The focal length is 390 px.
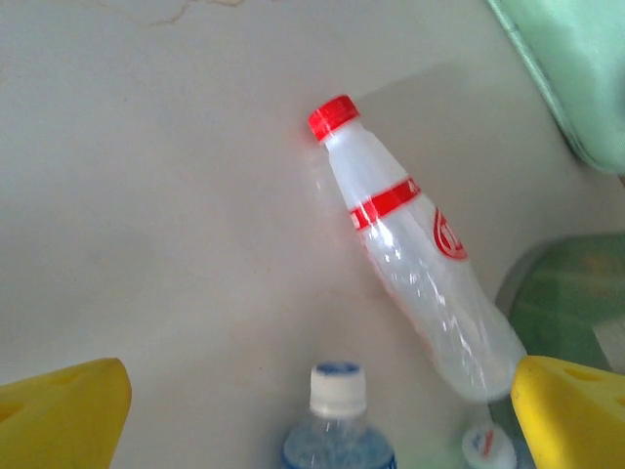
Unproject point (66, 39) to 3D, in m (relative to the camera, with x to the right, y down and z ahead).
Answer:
(-0.122, -0.097, 0.189)

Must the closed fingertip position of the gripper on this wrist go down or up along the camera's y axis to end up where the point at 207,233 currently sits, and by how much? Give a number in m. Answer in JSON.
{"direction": "up", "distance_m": 0.035}

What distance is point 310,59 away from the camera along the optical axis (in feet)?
0.815

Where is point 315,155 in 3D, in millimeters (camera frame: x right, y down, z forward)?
(2, -50, 247)

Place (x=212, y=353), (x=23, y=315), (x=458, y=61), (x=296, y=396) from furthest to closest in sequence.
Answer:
1. (x=458, y=61)
2. (x=296, y=396)
3. (x=212, y=353)
4. (x=23, y=315)

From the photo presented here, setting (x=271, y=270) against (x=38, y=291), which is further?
(x=271, y=270)

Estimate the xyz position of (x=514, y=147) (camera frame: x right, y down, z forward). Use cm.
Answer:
(17.5, -7.6, 33.2)

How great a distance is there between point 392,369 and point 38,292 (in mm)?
214

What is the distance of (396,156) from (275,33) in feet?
0.377

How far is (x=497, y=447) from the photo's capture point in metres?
0.255

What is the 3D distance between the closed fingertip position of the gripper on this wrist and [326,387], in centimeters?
11.7

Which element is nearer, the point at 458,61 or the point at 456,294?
the point at 456,294

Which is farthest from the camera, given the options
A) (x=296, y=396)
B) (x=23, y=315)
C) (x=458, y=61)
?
(x=458, y=61)

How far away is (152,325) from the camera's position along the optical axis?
0.657 feet

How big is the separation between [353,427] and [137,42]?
0.232 meters

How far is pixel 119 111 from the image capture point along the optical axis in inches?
7.80

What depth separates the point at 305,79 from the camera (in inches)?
9.69

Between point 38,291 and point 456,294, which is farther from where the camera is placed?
point 456,294

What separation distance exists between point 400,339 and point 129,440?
0.577 ft

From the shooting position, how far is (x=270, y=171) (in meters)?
0.233

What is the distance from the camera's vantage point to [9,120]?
17.7cm

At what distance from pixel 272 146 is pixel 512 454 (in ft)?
0.845

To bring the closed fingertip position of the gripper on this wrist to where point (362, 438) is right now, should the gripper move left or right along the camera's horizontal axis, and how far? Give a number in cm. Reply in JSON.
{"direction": "right", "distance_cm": 2.4}

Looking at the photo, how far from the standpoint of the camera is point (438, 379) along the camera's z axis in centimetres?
28.4

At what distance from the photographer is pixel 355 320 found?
0.255 metres

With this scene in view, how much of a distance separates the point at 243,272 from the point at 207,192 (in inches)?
1.95

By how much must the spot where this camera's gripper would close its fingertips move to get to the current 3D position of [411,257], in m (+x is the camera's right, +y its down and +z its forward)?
(0.054, -0.022, 0.123)
